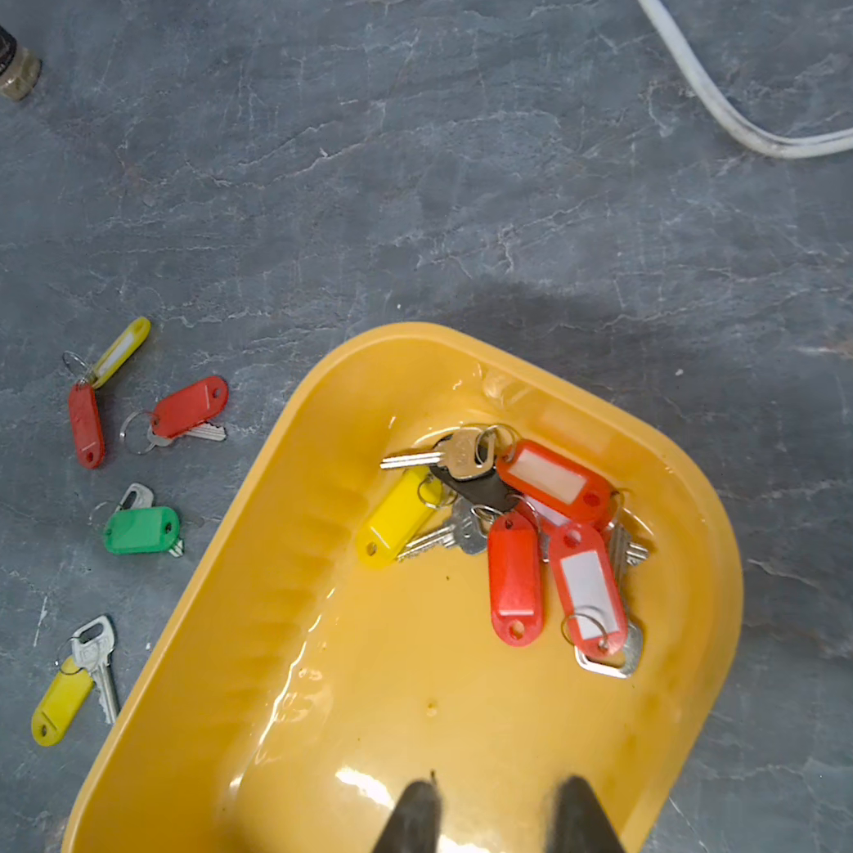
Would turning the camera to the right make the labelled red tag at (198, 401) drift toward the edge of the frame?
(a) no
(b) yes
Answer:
(b)
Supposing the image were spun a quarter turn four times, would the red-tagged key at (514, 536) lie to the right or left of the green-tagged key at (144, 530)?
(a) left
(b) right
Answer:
(b)
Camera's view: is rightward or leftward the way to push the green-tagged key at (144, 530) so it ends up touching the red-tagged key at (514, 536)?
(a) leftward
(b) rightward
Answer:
(b)
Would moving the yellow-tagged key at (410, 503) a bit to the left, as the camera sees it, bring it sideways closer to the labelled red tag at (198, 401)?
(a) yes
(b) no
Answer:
(a)
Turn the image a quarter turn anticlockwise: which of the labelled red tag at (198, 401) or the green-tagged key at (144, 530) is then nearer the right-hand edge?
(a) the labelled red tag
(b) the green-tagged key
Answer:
(b)
